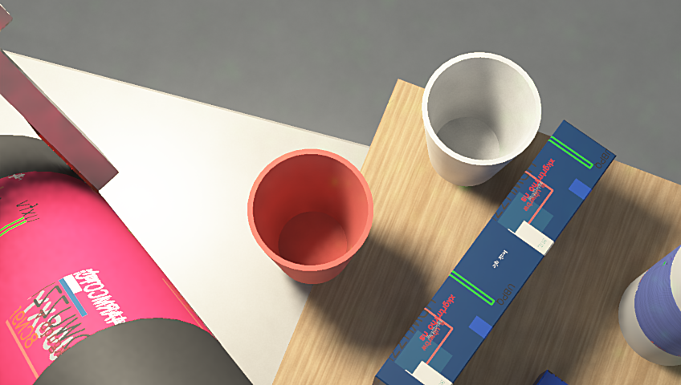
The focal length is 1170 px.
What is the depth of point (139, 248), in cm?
41.8
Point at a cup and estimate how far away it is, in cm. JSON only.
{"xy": [479, 116], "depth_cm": 75.4}
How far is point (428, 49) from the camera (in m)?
1.485
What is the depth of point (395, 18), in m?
1.496
